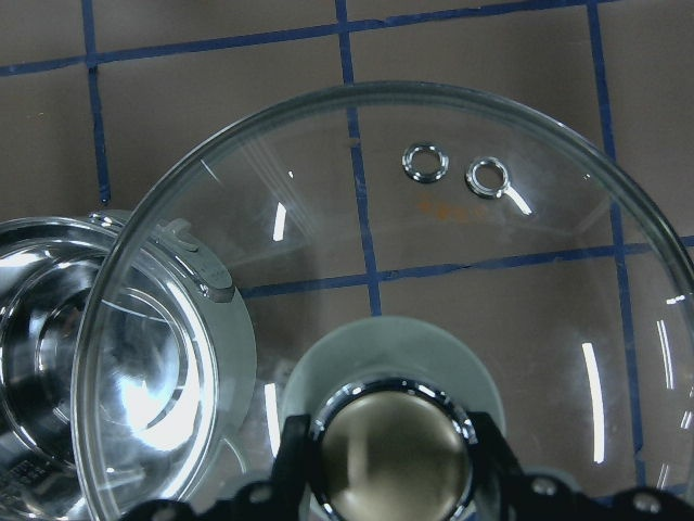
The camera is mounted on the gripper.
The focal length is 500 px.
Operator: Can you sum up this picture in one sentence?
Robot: A gripper is at the knob of a clear glass lid, with a shiny metal pot to the left and a brown surface crossed by blue lines below.
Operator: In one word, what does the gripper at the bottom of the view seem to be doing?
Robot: Grasping
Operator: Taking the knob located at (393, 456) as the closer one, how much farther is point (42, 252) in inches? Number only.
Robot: 10
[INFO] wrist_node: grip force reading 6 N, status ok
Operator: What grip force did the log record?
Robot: 6 N
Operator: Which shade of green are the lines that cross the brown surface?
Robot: The lines are blue, not green.
